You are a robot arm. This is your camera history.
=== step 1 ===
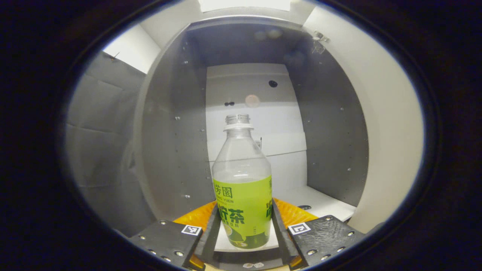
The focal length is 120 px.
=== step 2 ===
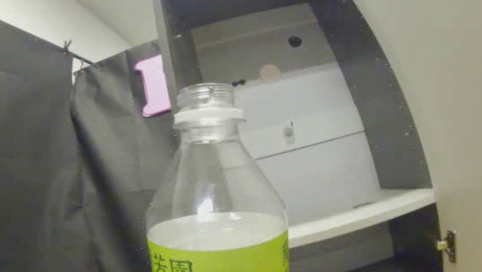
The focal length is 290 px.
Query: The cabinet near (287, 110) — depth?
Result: 703 mm.
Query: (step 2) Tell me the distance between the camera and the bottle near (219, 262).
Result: 90 mm.
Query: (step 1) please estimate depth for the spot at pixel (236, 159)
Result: 102 mm.
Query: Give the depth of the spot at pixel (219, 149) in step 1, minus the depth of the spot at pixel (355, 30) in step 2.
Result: -133 mm.
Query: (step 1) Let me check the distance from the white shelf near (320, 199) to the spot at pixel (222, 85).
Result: 565 mm.
